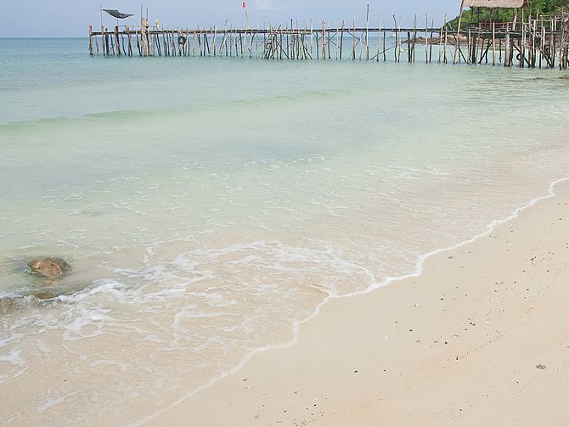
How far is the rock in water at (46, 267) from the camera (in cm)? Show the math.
Endpoints: (28, 267), (71, 267)
Actual span ~ 38.4 cm
Apparent span = 71 - 28 = 43 px
Focal length ~ 610 px
Depth = focal length * actual span / apparent span = 610 * 38.4 / 43 = 544.7 cm
